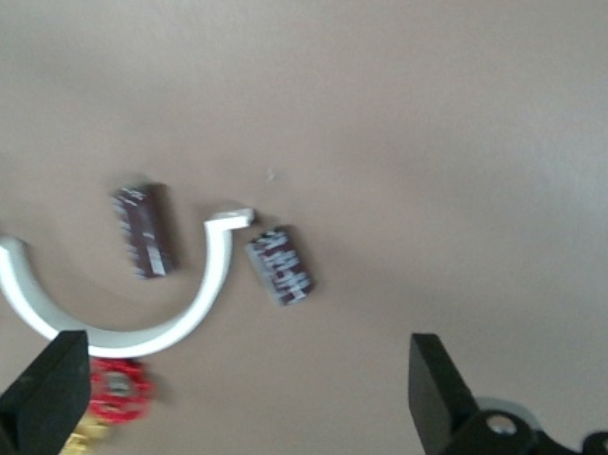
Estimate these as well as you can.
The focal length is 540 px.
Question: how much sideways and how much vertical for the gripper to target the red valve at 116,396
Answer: left: 4.1 inches, down: 4.7 inches

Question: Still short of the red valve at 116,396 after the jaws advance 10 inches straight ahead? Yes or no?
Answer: no

